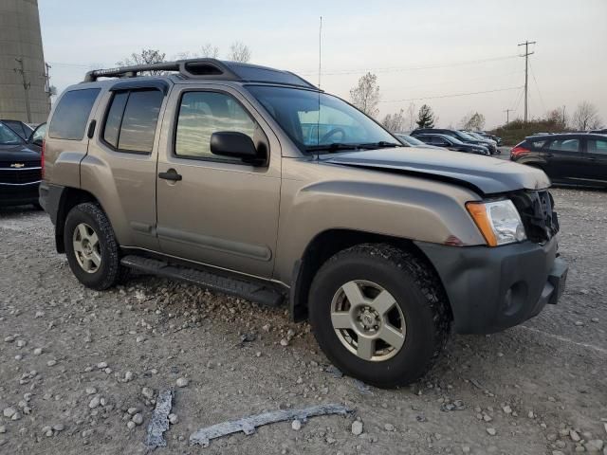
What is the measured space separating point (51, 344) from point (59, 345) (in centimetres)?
7

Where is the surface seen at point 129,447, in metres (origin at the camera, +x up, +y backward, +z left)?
(-1.09, -2.42, 0.86)

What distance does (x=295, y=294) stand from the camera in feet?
10.3

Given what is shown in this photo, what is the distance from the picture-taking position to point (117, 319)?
3.98 meters

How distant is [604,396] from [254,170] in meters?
2.53

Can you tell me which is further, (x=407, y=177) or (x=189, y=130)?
(x=189, y=130)

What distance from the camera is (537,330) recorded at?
12.4 feet

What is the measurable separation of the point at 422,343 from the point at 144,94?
302 cm

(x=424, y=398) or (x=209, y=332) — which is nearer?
(x=424, y=398)

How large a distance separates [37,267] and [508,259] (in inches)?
192

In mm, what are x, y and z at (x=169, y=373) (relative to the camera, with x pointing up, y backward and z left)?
(-935, -3133, 857)

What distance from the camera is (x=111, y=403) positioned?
2795 millimetres

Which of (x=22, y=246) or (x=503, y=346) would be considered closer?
(x=503, y=346)

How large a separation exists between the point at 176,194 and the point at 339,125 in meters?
1.36

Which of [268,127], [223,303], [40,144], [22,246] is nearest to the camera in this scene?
[268,127]

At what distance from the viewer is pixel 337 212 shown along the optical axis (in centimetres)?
291

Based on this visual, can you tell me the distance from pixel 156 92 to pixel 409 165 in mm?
2239

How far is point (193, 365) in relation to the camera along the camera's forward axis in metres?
3.24

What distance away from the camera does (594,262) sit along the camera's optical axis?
555cm

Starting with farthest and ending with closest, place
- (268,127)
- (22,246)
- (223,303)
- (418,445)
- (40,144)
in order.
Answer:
(40,144) > (22,246) > (223,303) > (268,127) > (418,445)

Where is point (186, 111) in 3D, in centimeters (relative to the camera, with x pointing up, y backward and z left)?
(90, -379, 90)

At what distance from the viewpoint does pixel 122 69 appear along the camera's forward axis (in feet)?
15.3

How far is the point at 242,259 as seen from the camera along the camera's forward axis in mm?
3453
